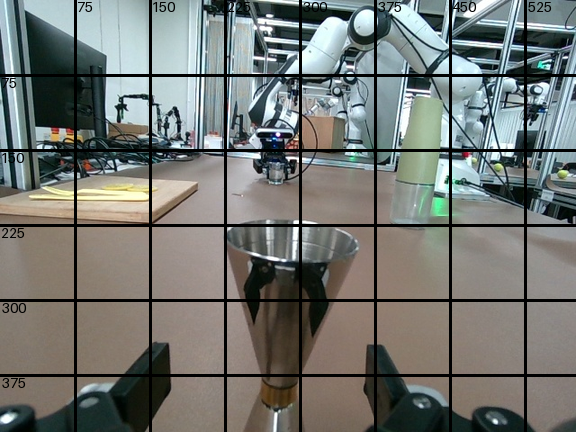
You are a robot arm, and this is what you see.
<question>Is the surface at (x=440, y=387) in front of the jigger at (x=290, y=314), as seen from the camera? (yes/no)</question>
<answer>No.</answer>
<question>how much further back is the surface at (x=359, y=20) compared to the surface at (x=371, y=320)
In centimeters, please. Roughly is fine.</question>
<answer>66</answer>
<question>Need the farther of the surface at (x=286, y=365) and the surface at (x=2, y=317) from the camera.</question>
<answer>surface at (x=2, y=317)</answer>
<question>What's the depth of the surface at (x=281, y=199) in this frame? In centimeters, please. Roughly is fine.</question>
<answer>81</answer>
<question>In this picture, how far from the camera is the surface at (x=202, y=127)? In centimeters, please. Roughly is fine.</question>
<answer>181</answer>
